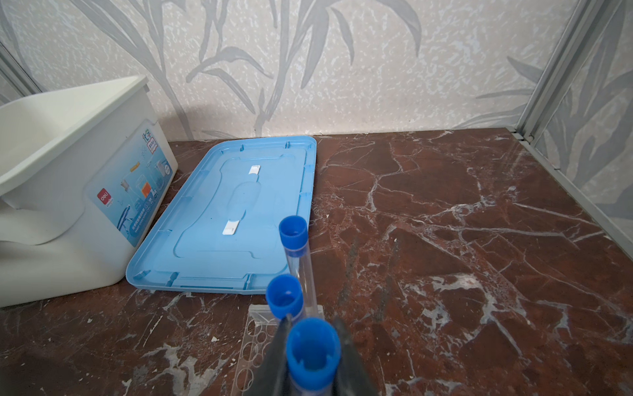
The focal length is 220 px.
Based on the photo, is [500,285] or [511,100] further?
[511,100]

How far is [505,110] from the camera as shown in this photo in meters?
0.470

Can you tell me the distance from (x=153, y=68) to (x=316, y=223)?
532mm

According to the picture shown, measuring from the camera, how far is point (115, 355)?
24.4 centimetres

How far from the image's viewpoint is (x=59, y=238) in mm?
235

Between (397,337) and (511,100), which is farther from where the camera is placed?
(511,100)

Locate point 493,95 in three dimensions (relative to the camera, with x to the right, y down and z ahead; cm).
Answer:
(37.9, -20.0, 45.6)

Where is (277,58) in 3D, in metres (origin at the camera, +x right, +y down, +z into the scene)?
(-0.066, -0.282, 0.475)

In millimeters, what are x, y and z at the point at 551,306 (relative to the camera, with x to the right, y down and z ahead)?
(246, 101, 224)

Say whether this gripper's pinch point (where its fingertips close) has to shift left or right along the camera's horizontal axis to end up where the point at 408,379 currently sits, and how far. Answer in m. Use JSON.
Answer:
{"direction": "right", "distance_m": 0.091}

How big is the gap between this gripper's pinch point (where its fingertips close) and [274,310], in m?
0.015

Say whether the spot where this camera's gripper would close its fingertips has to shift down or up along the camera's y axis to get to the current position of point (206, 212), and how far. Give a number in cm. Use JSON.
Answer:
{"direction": "up", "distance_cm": 3.0}

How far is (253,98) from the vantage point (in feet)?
1.764

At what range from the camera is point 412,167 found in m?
0.400

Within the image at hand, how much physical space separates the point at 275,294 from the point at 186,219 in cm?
32.9

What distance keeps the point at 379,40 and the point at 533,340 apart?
0.472m

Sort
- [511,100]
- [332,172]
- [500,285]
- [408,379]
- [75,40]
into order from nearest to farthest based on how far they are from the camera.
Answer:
[408,379] < [500,285] < [332,172] < [511,100] < [75,40]

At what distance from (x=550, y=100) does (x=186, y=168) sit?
0.737m

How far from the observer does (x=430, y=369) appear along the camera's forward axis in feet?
0.664

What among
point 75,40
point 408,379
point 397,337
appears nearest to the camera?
point 408,379

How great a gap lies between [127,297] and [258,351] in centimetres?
20.0

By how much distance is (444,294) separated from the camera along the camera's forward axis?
244 millimetres

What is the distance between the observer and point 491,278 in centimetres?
25.1

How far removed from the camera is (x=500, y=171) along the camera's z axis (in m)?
0.365

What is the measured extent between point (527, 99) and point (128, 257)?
29.87 inches

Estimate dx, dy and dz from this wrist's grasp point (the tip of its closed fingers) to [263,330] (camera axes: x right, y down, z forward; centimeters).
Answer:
(-4.7, 8.2, 14.8)
